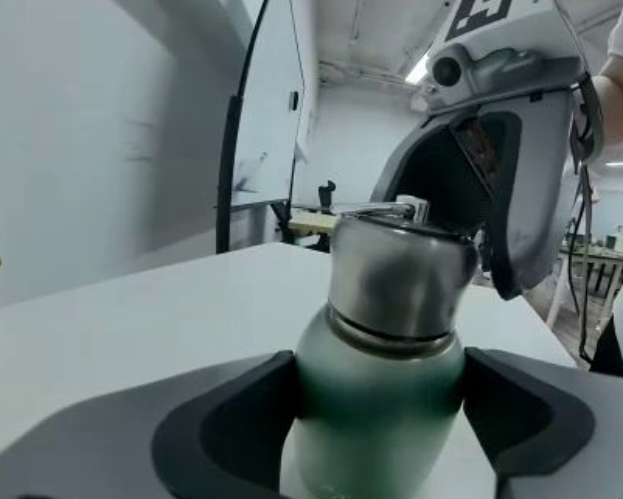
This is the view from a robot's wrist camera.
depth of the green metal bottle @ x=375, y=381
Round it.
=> 7cm.
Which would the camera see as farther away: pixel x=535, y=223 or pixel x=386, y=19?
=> Pixel x=386, y=19.
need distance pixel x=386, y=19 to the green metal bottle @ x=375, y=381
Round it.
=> 379cm.
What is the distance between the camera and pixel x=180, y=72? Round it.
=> 72cm.
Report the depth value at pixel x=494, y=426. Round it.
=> 6cm.
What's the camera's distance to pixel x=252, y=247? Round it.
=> 56cm.
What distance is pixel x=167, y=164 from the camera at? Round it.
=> 81cm.
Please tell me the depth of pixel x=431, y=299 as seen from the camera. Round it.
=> 7cm.
